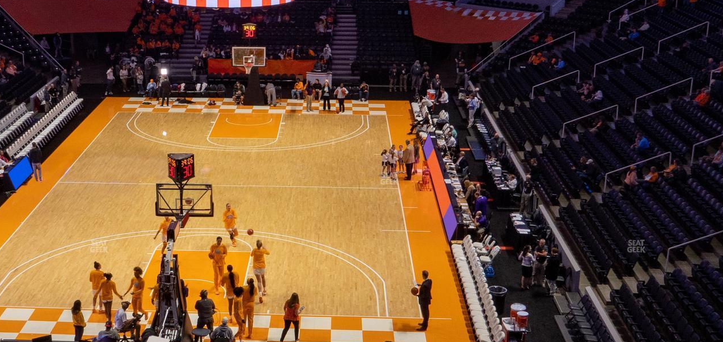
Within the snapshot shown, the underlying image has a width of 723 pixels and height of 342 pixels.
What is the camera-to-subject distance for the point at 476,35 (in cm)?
4260

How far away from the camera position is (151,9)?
4481 centimetres

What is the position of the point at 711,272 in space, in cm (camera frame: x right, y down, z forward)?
(662, 195, 1958)

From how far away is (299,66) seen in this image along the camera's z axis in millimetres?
41933

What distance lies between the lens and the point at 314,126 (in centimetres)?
3600

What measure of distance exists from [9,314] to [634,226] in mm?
13842

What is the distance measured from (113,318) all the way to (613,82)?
1955cm

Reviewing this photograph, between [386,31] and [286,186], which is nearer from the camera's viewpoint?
[286,186]

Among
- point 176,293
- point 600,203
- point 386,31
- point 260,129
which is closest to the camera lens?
point 176,293

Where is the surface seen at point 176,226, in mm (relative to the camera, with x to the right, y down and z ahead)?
(-4110, 1236, 21312)

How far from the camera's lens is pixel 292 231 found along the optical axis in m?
24.9

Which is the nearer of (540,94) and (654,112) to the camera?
(654,112)

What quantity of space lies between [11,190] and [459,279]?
13499 millimetres

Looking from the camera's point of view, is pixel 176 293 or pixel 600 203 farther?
pixel 600 203

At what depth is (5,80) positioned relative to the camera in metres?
35.6

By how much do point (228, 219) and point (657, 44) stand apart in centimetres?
1777

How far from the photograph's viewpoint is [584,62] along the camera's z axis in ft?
118

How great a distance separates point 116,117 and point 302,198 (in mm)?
12054

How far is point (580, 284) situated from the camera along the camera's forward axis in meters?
21.6

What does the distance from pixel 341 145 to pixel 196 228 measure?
9541 millimetres

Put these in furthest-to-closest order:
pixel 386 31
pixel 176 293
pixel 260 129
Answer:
pixel 386 31 → pixel 260 129 → pixel 176 293

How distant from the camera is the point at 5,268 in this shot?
71.9ft

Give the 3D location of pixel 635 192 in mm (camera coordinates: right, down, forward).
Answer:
(6538, 543, 24525)
